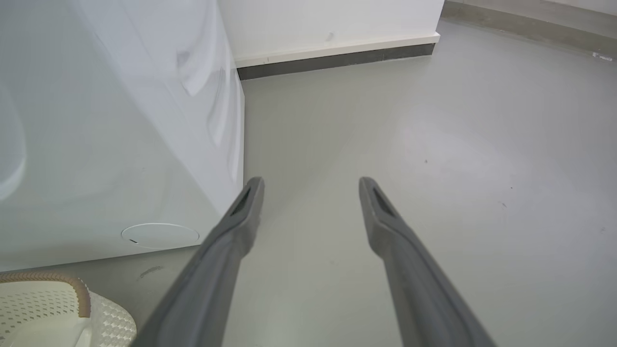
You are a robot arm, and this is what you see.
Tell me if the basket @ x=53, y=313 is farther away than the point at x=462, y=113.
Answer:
nope
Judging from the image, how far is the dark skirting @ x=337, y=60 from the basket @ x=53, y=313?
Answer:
about 0.945 meters
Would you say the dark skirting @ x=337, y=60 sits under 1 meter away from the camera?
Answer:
yep
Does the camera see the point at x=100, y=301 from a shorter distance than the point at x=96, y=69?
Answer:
nope
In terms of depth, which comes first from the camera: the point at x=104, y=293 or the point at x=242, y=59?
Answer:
the point at x=104, y=293
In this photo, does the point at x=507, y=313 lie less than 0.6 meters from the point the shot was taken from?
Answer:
yep
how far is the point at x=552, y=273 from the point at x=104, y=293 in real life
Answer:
about 0.803 meters
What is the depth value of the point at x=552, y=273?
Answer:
about 0.398 meters
